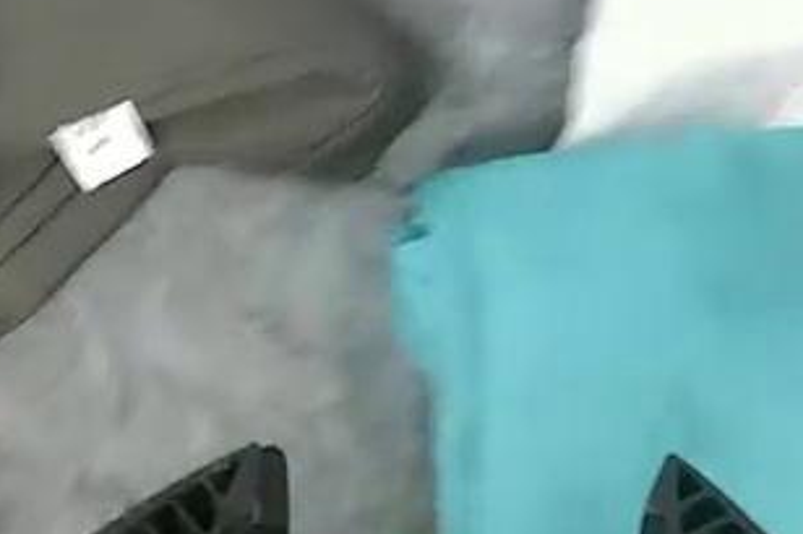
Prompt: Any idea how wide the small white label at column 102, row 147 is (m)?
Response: My estimate is 0.018 meters.

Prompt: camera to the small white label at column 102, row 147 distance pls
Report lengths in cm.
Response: 24.1 centimeters or so.

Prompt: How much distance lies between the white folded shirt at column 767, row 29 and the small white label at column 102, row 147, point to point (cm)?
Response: Roughly 14.1 centimeters.

